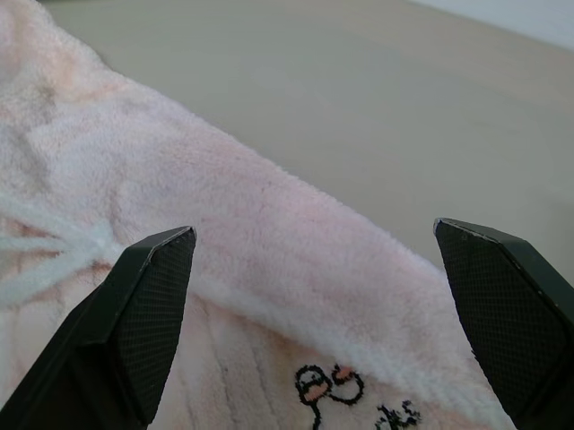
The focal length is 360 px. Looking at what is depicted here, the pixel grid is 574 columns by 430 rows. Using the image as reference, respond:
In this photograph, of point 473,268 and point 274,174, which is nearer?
point 473,268

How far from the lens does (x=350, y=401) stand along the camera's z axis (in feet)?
0.39

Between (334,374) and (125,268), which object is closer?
(125,268)

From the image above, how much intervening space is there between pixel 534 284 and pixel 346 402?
0.260ft

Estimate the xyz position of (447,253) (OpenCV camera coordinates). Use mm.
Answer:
(46, 11, 97)

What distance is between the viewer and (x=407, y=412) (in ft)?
0.39

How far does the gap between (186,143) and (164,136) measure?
14mm

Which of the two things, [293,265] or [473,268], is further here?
[293,265]

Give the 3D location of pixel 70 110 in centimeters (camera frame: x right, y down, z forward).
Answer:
(-12.9, -6.3, 21.2)

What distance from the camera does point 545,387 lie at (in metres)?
0.06

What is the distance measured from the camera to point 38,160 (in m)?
0.18

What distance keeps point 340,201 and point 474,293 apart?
0.11 m

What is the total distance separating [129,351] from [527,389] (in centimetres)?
7.3

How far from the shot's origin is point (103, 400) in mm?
60

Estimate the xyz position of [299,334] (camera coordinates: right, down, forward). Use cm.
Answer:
(0.6, 4.5, 13.3)

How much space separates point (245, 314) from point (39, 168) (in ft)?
0.43

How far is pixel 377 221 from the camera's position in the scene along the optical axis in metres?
0.18

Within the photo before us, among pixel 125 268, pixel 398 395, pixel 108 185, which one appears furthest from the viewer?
pixel 108 185

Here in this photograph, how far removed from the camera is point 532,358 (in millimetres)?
64

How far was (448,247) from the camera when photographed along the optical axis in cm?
9.7

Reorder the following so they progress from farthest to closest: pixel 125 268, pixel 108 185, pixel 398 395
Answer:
pixel 108 185
pixel 398 395
pixel 125 268

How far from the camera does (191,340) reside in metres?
0.13

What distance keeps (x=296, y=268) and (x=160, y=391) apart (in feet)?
0.27
